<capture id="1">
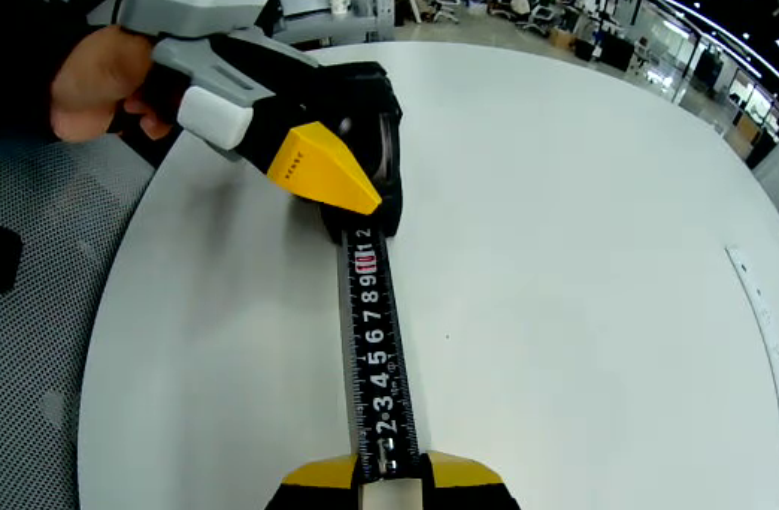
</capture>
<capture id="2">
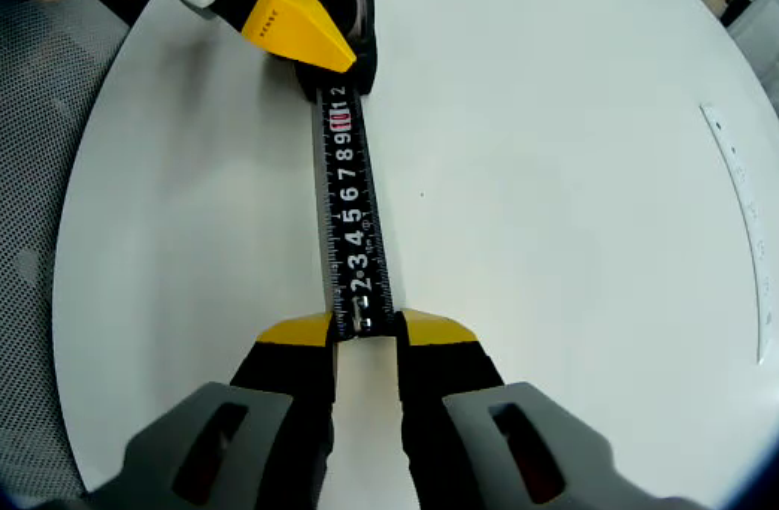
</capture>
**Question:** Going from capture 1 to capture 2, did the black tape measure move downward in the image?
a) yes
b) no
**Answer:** b

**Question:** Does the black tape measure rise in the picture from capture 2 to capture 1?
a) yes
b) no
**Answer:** b

